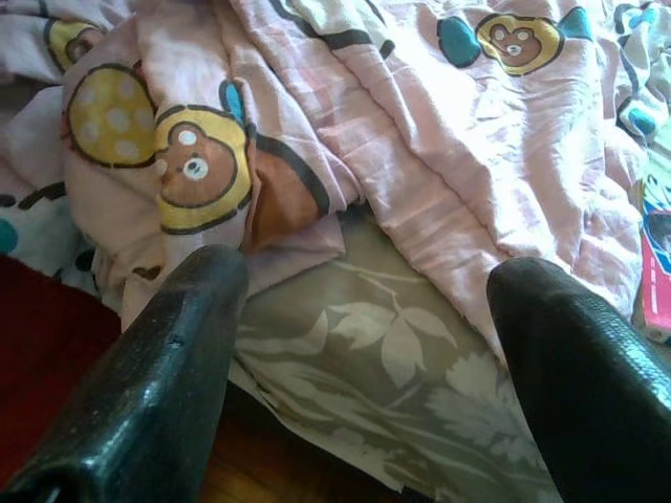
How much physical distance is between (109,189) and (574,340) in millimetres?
275

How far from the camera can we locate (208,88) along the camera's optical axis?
0.26m

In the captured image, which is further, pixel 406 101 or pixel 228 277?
pixel 406 101

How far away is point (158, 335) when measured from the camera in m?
0.06

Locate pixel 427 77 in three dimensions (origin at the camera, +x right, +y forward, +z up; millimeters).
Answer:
(73, 334, 139)

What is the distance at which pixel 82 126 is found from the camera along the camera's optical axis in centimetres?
26.9

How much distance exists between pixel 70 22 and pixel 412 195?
0.28m

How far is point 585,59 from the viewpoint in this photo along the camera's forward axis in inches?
14.83

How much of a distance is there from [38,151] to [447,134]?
289 mm

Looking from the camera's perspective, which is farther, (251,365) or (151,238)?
(251,365)

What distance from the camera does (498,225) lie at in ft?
0.92

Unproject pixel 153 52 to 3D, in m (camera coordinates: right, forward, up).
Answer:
(-0.114, 0.262, 0.124)

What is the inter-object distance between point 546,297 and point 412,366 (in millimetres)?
225

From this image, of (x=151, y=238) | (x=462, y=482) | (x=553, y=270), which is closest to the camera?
(x=553, y=270)

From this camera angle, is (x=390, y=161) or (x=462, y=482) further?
(x=462, y=482)

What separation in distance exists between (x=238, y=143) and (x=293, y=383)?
0.21 metres

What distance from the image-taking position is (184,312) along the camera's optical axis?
0.225 feet

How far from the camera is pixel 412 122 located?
30.0 cm

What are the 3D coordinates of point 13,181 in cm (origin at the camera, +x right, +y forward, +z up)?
(-23.1, 30.0, 5.0)

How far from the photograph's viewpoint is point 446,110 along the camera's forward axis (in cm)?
31.6

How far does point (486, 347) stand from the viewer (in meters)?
0.28

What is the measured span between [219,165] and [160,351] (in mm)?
195

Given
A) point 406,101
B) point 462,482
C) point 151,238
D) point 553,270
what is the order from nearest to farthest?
1. point 553,270
2. point 151,238
3. point 406,101
4. point 462,482
